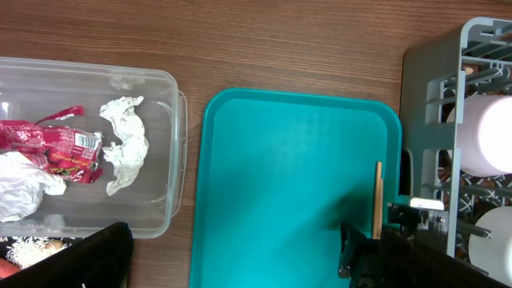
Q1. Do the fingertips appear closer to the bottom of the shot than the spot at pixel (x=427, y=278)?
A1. no

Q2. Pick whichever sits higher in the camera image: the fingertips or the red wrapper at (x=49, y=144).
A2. the red wrapper at (x=49, y=144)

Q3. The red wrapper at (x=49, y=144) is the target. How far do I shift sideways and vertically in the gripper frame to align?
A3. left by 279 mm, down by 79 mm

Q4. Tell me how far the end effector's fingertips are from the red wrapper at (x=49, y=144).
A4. 375 mm

